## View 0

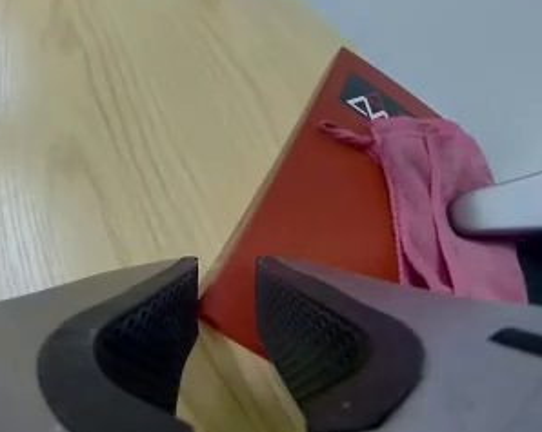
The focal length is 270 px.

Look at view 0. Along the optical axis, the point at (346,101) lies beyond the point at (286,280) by 8.7 cm.
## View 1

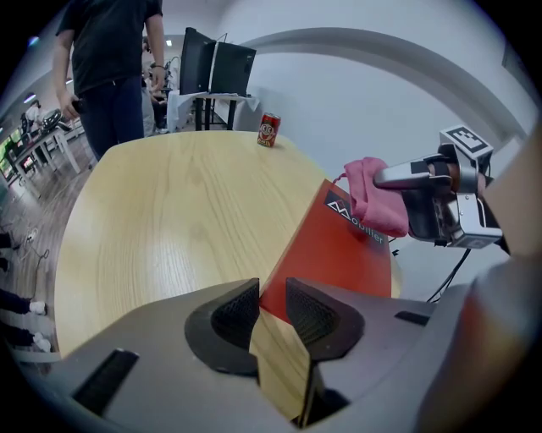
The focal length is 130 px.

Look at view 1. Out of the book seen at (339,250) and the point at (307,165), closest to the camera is the book seen at (339,250).
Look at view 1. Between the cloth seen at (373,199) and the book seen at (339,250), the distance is 8.4 cm.
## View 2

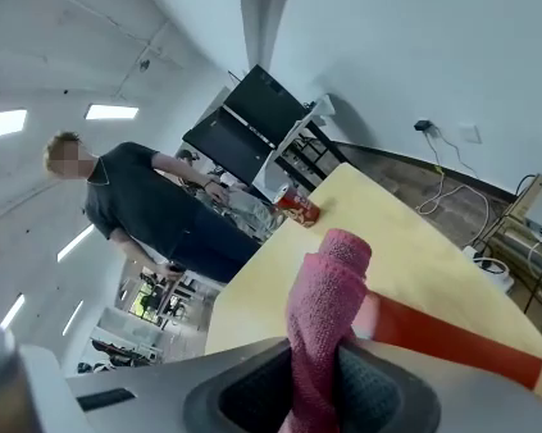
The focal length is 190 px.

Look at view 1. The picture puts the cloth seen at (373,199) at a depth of 14.5 cm.
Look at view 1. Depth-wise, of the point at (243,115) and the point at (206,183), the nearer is the point at (206,183).
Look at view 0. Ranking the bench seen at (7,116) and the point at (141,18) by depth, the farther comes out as the point at (141,18).
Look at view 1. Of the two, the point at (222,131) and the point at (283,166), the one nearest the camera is the point at (283,166).
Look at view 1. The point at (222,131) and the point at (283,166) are 23.7 cm apart.
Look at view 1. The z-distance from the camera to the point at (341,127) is 70.1 cm.
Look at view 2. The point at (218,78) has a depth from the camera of 375.3 cm.
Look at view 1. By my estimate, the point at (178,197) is 16.6 cm from the camera.
